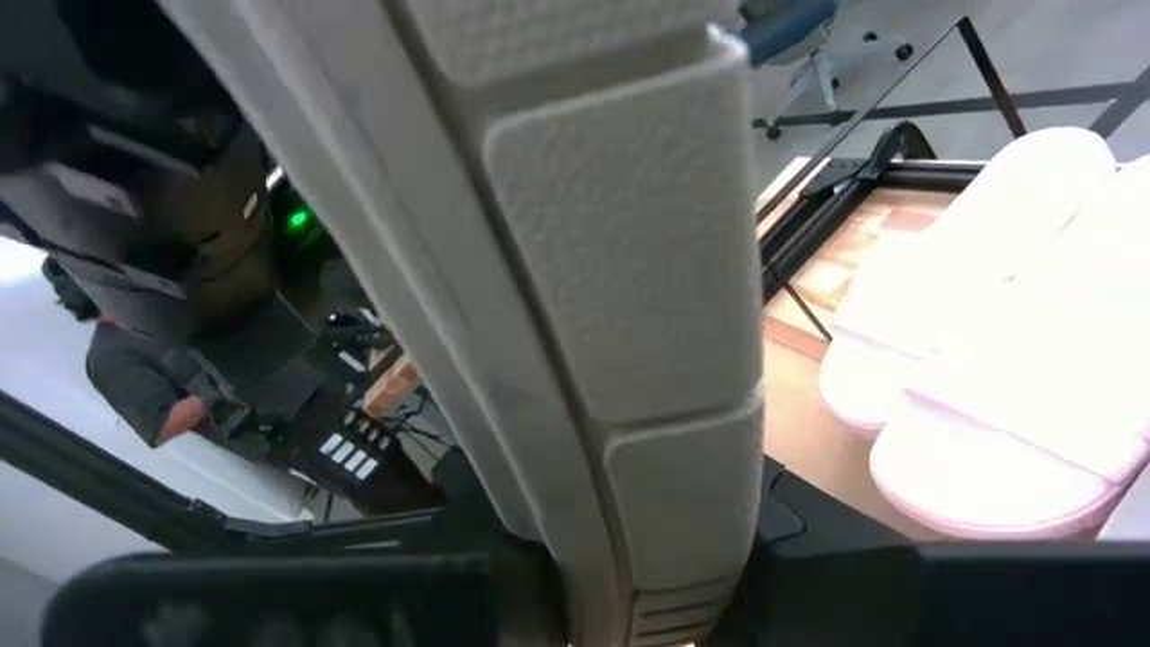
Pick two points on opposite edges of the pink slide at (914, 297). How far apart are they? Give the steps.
Physical size: about 24.0 cm
Endpoints: (823, 398), (1069, 128)
Size in pixels = sqrt((1069 - 823)^2 + (398 - 128)^2) = 365 px
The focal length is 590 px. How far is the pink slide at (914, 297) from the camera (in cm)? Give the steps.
Depth = focal length * physical size / size in pixels = 590 * 24.0 / 365 = 38.8 cm
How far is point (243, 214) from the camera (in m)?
0.156
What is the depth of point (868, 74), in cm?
259.2
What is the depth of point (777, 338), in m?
0.579
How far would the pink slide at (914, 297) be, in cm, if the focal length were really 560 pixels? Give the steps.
Depth = focal length * physical size / size in pixels = 560 * 24.0 / 365 = 36.8 cm
